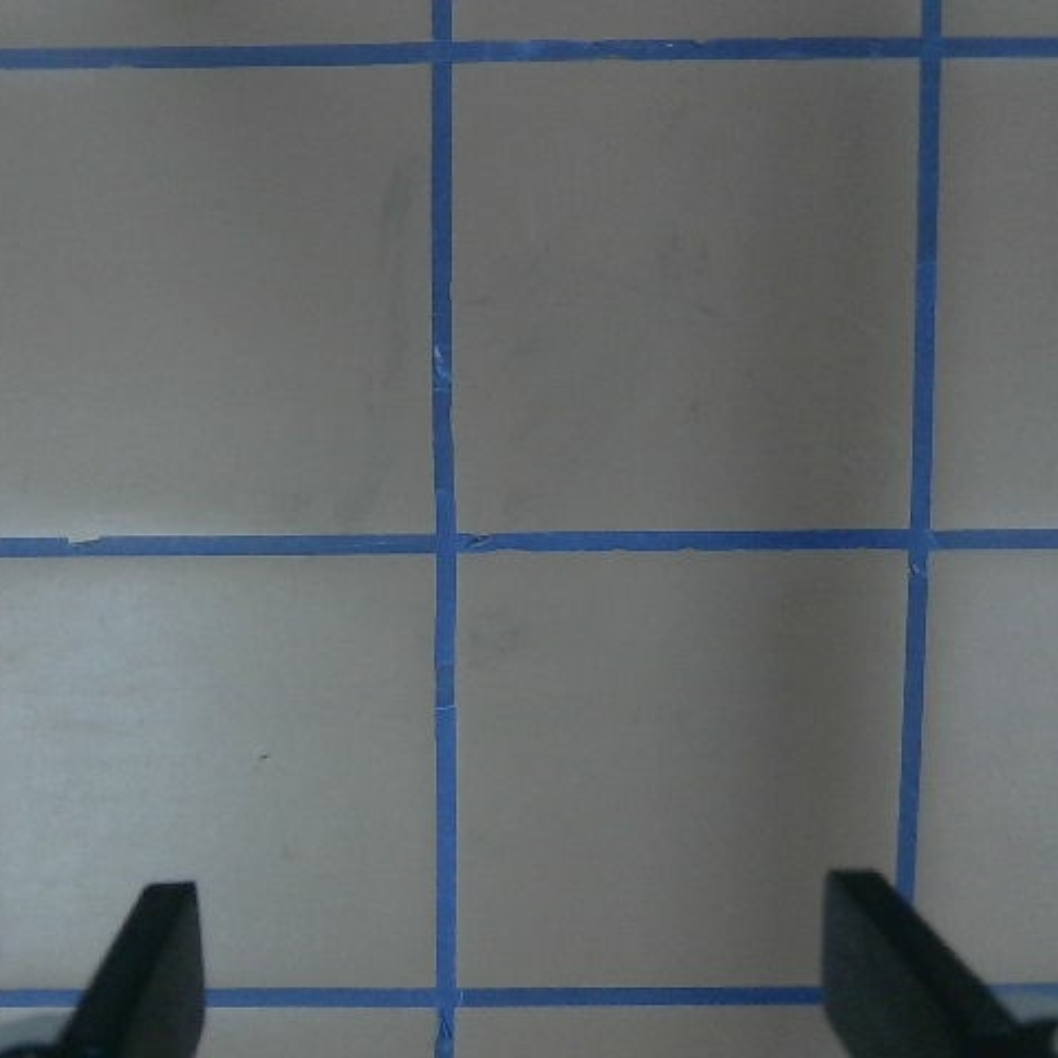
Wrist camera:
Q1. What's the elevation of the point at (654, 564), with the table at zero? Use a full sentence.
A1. Relative to the table, the height of the point at (654, 564) is 0.0 centimetres.

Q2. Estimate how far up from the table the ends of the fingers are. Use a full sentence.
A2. To bring its tips level with the table, the hand must descend 34.9 centimetres.

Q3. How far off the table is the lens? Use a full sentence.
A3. The camera is 50.5 centimetres above the table.

